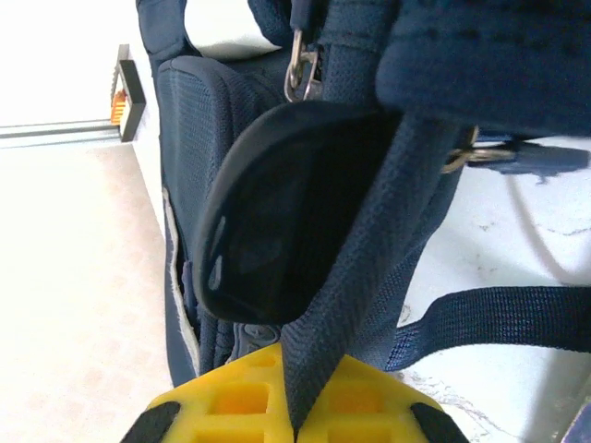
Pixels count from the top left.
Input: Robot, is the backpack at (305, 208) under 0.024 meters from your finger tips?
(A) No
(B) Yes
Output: A
